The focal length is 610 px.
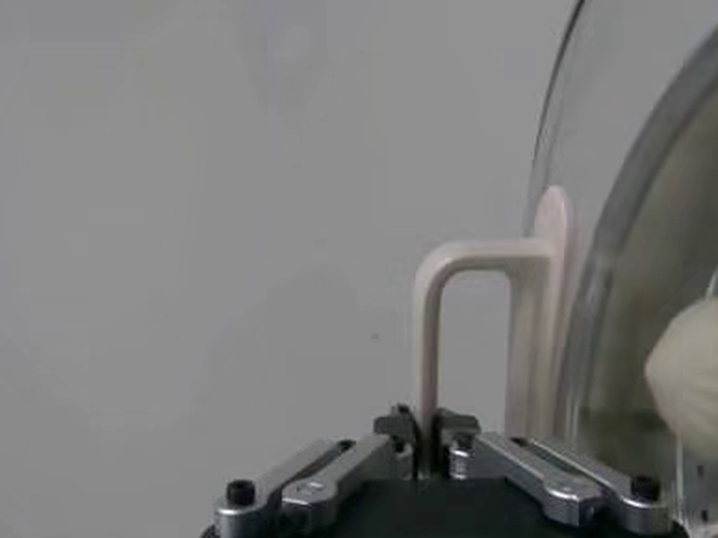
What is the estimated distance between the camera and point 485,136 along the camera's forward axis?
511 mm

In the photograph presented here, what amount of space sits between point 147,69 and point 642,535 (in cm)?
49.7

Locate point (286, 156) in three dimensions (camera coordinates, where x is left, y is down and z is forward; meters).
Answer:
(0.060, -0.094, 0.516)

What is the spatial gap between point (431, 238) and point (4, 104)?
372 mm

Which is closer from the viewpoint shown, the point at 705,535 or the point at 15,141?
the point at 705,535

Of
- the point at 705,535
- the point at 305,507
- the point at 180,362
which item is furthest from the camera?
the point at 180,362

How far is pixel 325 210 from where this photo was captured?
20.53 inches

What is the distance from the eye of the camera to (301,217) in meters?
0.523

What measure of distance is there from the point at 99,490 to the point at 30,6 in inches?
16.42

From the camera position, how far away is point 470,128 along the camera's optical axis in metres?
0.511

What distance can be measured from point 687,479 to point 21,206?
53.6 centimetres

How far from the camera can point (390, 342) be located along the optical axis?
53.6 centimetres

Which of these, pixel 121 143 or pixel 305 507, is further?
pixel 121 143

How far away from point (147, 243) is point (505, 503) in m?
0.439

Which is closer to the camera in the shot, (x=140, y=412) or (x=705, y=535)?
(x=705, y=535)

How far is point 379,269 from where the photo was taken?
0.528m

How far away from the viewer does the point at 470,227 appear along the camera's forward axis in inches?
20.54

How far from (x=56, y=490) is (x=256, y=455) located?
0.184 m

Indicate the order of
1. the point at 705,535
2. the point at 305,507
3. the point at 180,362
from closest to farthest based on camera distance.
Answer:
the point at 305,507 → the point at 705,535 → the point at 180,362

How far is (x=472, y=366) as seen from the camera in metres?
0.537

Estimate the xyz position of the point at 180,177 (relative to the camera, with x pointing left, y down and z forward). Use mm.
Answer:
(149, -77, 522)

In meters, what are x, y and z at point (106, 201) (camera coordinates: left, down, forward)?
(0.212, -0.057, 0.527)

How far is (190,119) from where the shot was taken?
1.694ft
